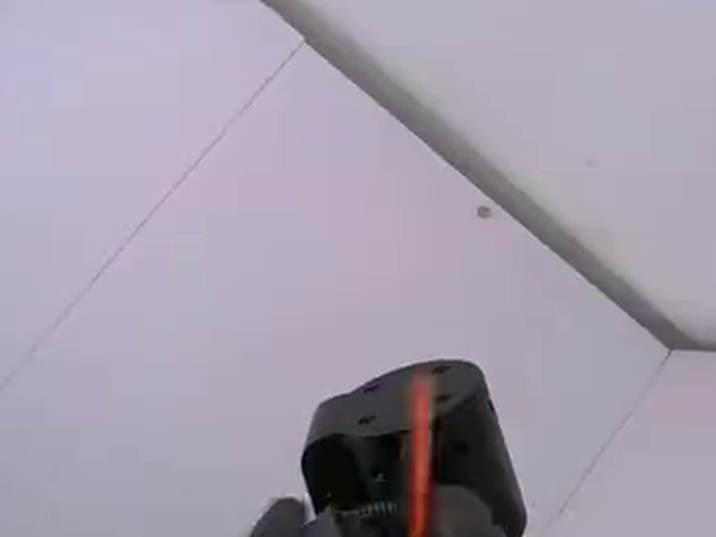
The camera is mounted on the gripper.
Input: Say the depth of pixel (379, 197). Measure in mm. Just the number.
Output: 940
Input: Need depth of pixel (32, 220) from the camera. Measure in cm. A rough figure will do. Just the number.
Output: 87
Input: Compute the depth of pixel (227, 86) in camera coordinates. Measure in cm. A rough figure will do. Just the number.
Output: 92
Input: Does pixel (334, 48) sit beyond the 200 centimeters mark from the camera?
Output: no
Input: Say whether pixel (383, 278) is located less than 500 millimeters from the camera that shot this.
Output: no
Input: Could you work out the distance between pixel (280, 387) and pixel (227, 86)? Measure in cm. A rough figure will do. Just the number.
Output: 36
